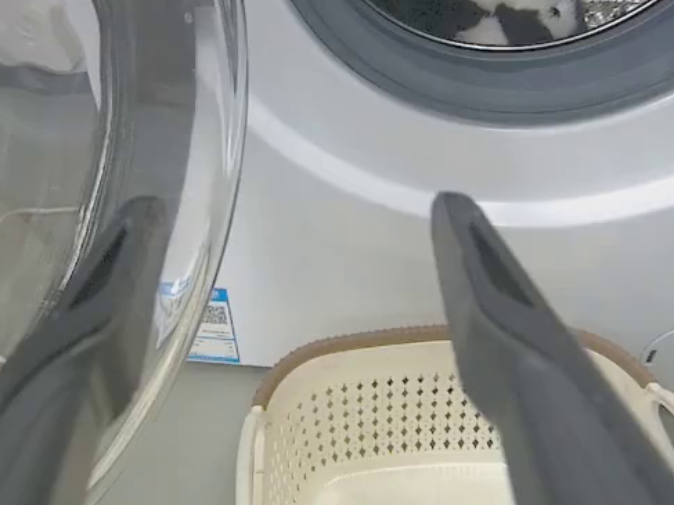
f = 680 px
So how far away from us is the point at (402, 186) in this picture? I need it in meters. 0.52 m
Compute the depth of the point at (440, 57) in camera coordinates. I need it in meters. 0.47 m
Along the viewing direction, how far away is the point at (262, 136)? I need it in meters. 0.48 m
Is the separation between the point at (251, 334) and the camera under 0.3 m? no
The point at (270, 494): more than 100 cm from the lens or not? no
